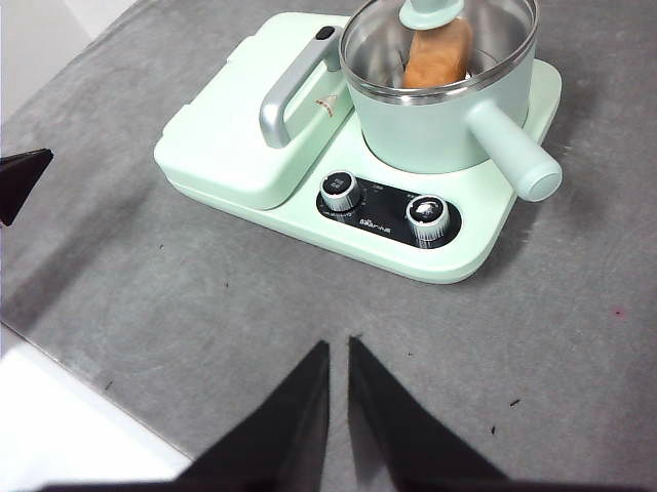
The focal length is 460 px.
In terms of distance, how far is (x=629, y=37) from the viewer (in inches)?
20.14

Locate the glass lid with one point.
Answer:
(432, 13)

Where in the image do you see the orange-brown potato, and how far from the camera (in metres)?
(436, 55), 0.371 metres

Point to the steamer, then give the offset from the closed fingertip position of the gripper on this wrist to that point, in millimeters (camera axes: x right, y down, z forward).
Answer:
[440,117], offset (78, -126, 228)

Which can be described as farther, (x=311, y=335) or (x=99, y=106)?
(x=99, y=106)

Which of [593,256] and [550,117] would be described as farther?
[550,117]

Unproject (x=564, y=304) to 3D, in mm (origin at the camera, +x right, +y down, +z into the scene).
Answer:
(182, 49, 372)

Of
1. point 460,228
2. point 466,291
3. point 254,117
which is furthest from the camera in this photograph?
point 254,117

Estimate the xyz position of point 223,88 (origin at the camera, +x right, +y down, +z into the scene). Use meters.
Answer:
(-0.125, -0.172, 0.512)

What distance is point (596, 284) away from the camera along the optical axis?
37.4cm

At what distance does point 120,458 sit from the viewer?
0.400 metres

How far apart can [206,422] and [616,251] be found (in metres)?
0.372

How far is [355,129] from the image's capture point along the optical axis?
1.526 ft

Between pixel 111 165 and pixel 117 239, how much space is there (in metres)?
0.141

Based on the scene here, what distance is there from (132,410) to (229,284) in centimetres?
14.2

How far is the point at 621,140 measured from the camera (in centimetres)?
44.2

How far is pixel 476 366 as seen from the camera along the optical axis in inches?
14.31

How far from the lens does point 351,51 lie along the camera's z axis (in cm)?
39.4

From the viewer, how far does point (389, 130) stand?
1.257 feet

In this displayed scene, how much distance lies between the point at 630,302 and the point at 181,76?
2.183 ft
